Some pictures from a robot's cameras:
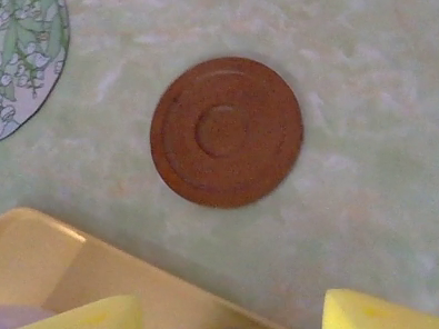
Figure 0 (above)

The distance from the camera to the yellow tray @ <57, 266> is 13 inches.
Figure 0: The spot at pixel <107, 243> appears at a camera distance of 12 inches.
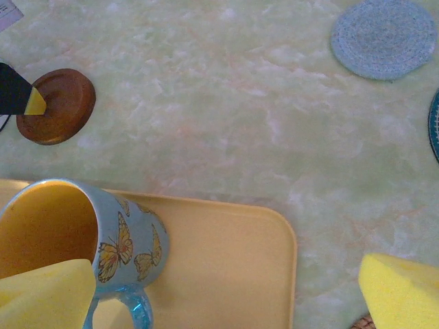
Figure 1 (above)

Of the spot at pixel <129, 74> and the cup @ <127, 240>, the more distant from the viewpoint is the spot at pixel <129, 74>.
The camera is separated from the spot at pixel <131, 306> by 9 inches.
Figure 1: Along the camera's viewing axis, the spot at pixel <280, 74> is 12 inches out.
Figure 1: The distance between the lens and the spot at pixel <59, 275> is 3 inches.
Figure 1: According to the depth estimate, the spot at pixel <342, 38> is 12 inches from the camera.
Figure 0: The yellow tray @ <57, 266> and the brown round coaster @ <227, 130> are 6 inches apart.
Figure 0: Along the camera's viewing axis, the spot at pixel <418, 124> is 11 inches out.
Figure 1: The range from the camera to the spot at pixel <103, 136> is 13 inches.
